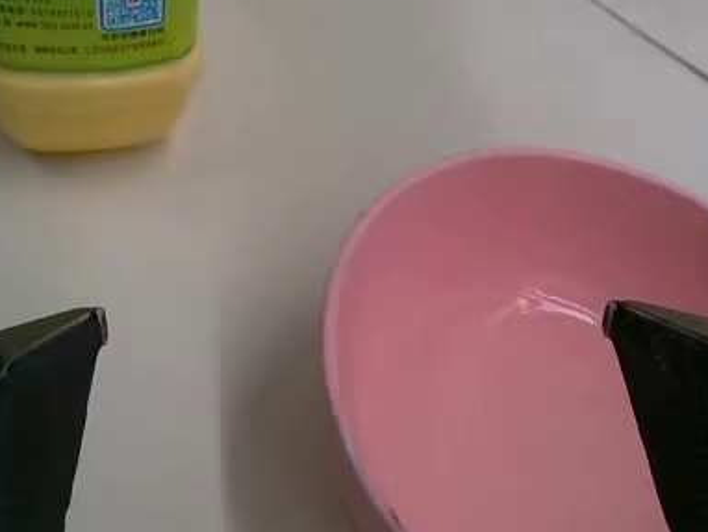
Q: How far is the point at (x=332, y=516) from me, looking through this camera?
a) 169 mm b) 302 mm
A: a) 169 mm
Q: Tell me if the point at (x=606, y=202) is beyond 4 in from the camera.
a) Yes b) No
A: a) Yes
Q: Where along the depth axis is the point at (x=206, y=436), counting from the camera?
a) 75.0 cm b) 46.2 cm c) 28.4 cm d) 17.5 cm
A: d) 17.5 cm
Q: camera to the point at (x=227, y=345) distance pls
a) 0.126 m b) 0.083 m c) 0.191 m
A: c) 0.191 m
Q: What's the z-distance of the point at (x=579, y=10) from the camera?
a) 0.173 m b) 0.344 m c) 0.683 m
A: b) 0.344 m
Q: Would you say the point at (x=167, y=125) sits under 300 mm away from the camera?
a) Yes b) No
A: a) Yes
